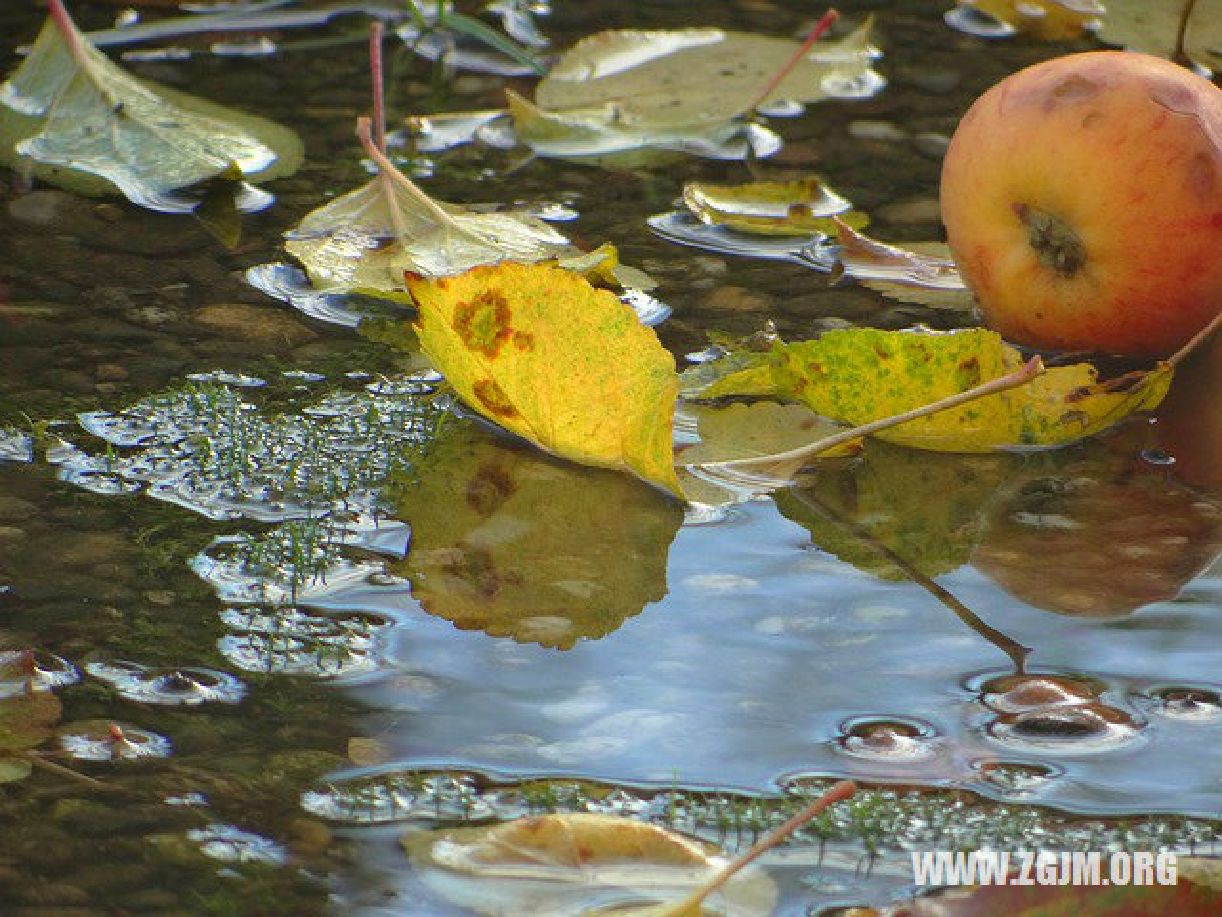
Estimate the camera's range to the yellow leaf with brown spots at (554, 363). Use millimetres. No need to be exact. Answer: 542mm.
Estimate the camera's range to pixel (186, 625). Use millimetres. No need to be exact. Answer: 504mm.
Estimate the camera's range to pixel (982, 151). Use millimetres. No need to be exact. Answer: 584mm.
